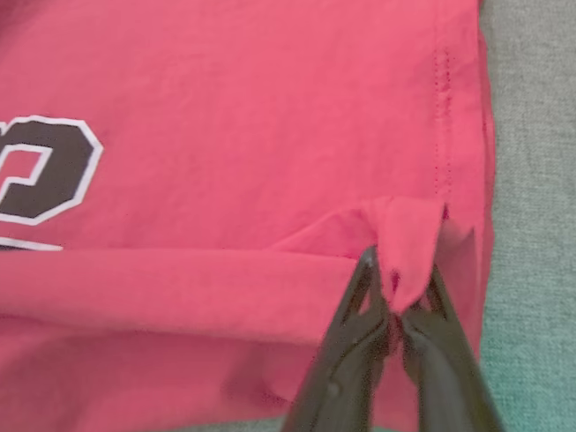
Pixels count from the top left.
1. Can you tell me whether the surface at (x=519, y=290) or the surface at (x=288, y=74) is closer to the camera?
the surface at (x=519, y=290)
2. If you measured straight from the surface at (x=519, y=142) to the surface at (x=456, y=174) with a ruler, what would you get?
Somewhere around 31 mm.
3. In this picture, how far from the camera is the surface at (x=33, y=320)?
Looks like 143 mm.
